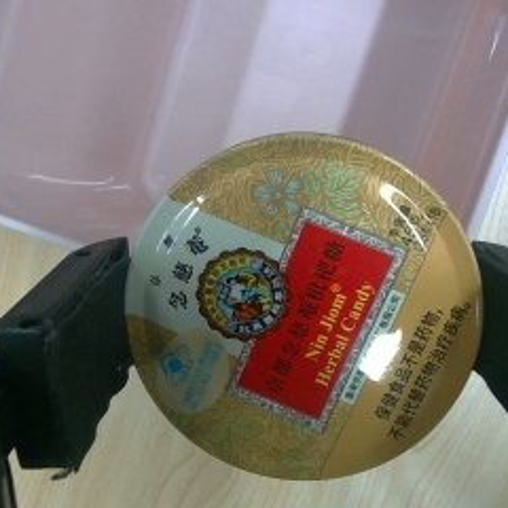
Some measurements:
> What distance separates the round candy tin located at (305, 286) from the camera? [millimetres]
The depth is 86 millimetres.
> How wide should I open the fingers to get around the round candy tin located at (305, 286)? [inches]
Approximately 2.7 inches.
